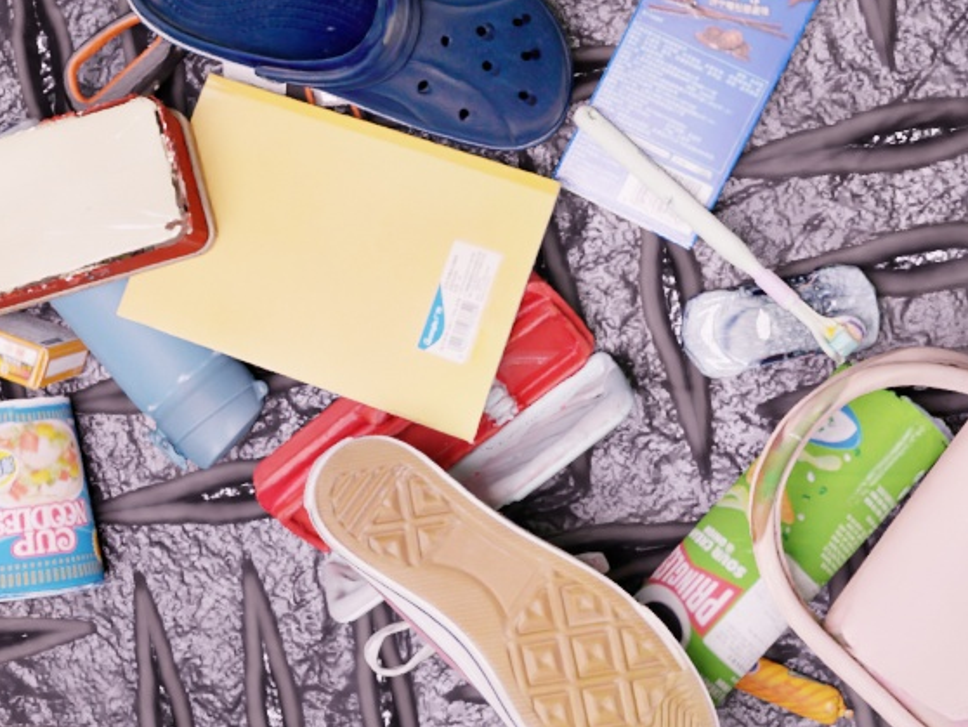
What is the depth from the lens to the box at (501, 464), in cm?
85.2
